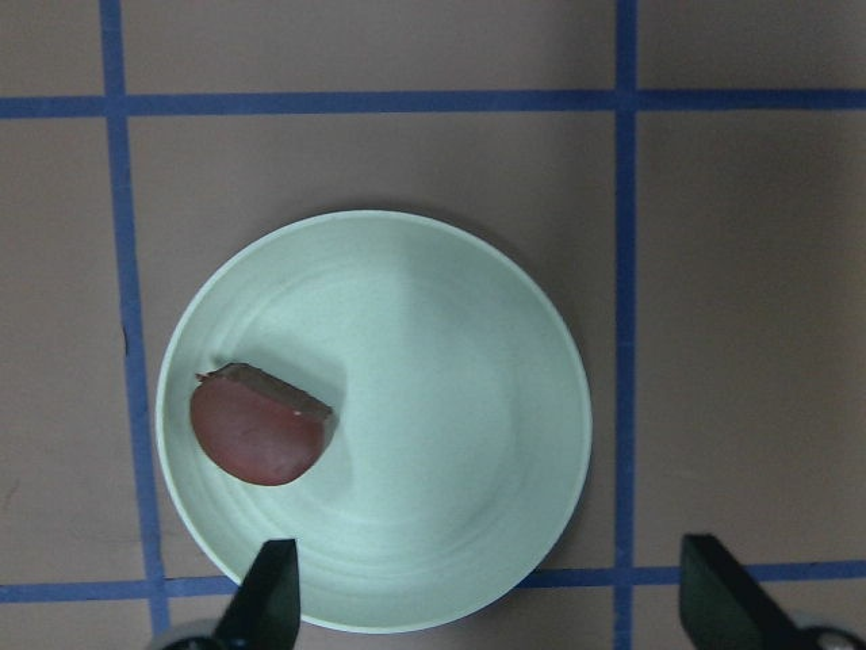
The approach-axis offset between the TCP and the pale green plate near (443,488) is 150 mm.
Taken left-right from the claw, the pale green plate near (443,488) is located 10 mm left.
